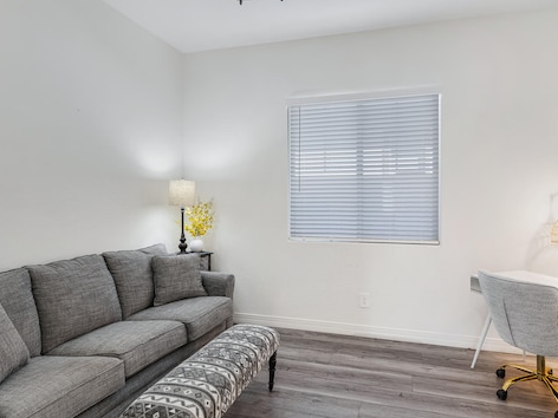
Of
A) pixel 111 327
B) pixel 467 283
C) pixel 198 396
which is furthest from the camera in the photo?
pixel 467 283

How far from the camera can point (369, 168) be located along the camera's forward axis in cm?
343

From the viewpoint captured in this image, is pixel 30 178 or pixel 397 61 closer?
pixel 30 178

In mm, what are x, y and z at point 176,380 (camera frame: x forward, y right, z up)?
(1747, -491, -839)

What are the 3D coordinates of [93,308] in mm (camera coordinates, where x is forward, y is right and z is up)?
(2487, -1246, -680)

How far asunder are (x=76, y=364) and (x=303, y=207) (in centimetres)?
238

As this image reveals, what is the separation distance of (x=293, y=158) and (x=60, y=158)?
6.69 ft

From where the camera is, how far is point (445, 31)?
122 inches

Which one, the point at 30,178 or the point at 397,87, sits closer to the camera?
the point at 30,178

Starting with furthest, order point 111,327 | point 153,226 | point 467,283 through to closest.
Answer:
1. point 153,226
2. point 467,283
3. point 111,327

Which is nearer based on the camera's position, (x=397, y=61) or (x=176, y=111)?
(x=397, y=61)

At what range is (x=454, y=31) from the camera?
10.1 ft

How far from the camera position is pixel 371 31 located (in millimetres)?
3340

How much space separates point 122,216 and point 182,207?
0.58 meters

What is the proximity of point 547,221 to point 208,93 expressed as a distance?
11.8 ft

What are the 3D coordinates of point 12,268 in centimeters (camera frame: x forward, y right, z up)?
(243, -173, -39)

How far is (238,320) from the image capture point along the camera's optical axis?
387cm

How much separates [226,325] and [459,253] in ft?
7.27

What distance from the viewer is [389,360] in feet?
9.38

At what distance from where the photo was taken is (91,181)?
2.99m

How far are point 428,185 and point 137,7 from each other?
3083 millimetres

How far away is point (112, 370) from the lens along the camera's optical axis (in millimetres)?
1934

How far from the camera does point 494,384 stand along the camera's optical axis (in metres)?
2.41
